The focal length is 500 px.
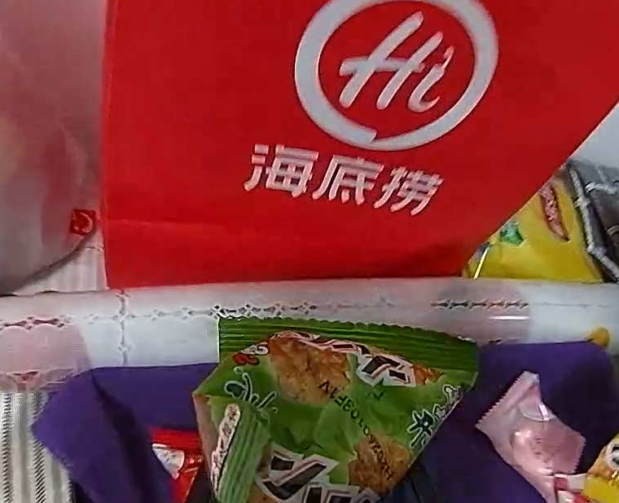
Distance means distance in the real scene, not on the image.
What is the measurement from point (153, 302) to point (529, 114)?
7.47 inches

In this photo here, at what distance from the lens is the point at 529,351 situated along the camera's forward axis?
0.280m

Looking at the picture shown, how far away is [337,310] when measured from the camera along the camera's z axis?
233 millimetres

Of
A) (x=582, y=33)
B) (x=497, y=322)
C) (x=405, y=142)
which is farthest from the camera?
(x=497, y=322)

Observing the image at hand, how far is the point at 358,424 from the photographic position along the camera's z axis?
91 mm

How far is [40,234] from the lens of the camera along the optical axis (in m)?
0.232

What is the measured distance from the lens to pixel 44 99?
222 millimetres

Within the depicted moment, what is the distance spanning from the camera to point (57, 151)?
24.2 cm

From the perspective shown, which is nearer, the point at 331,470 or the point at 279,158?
the point at 331,470

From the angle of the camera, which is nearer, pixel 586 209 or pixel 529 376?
pixel 529 376

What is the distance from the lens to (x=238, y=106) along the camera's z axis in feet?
0.636

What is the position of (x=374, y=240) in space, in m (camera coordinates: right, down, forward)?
(0.035, -0.007, 0.271)

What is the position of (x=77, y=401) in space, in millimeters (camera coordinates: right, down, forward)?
(-93, 57, 178)

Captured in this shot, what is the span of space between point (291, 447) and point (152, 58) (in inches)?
5.70

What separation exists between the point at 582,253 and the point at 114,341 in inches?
14.21

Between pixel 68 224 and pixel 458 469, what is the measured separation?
257 mm

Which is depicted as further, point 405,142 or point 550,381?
point 550,381

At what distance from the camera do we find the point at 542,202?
37.6 cm

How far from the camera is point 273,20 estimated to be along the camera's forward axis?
0.546ft

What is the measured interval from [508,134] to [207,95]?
0.138 m

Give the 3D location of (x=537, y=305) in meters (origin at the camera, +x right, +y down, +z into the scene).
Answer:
(0.142, 0.029, 0.287)

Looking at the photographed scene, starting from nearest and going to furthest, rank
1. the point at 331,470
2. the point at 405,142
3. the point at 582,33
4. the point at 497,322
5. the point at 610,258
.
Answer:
the point at 331,470
the point at 582,33
the point at 405,142
the point at 497,322
the point at 610,258

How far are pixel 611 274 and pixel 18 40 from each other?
43.3 centimetres
